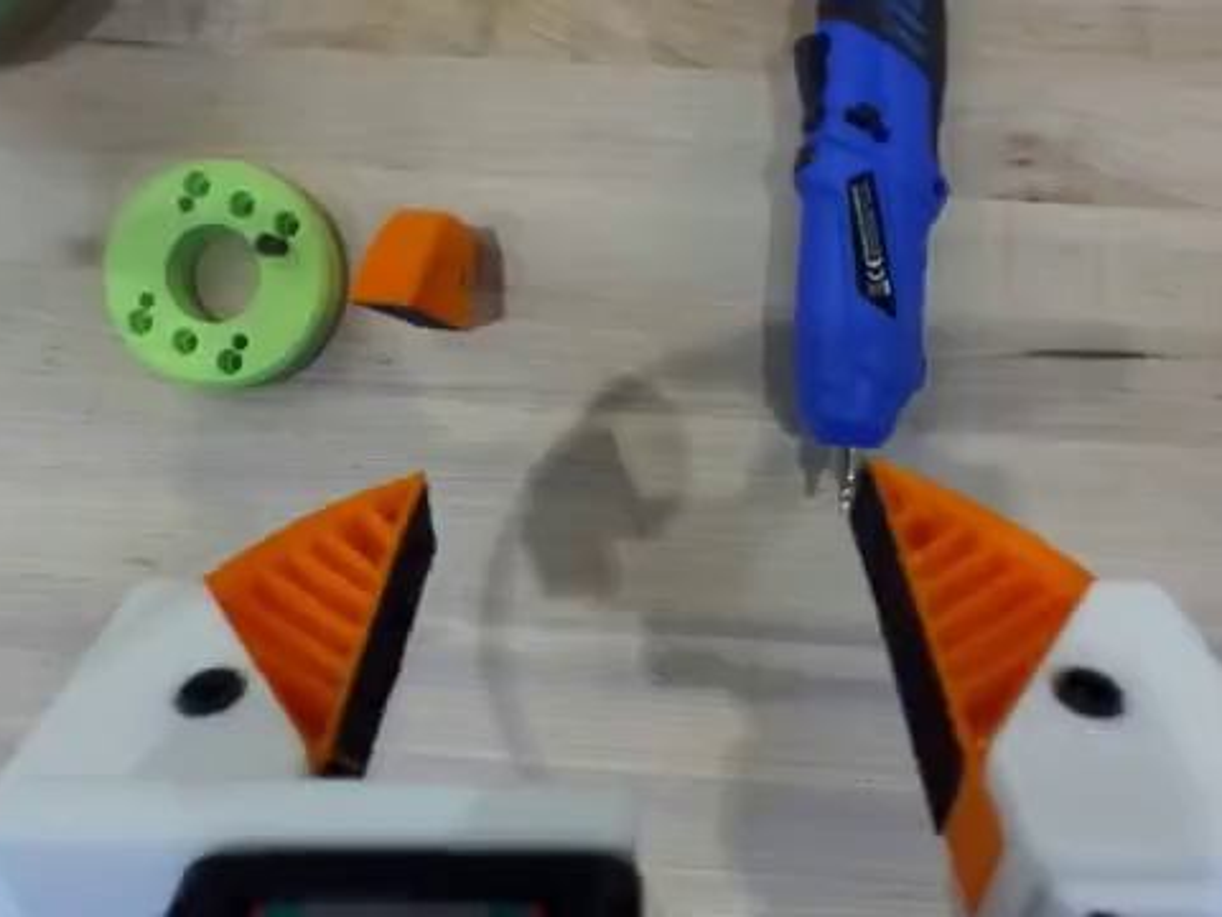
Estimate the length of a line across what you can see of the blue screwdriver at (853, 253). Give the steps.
True size: about 4.5 cm
Endpoints: (800, 253), (927, 253)
Apparent size = 927 - 800 = 127 px
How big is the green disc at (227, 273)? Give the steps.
True size: about 9.1 cm
Endpoints: (105, 273), (342, 273)
Apparent size = 342 - 105 = 237 px
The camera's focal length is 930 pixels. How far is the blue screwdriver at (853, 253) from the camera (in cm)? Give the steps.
Depth = focal length * true size / apparent size = 930 * 4.5 / 127 = 33.0 cm
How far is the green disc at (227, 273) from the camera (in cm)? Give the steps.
Depth = focal length * true size / apparent size = 930 * 9.1 / 237 = 35.7 cm
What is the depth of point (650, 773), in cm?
37.8
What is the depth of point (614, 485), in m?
0.374
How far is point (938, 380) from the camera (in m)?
0.367
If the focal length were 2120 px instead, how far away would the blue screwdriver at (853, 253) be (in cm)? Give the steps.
Depth = focal length * true size / apparent size = 2120 * 4.5 / 127 = 75.1 cm
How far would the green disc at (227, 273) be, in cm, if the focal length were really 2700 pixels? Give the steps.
Depth = focal length * true size / apparent size = 2700 * 9.1 / 237 = 103.7 cm
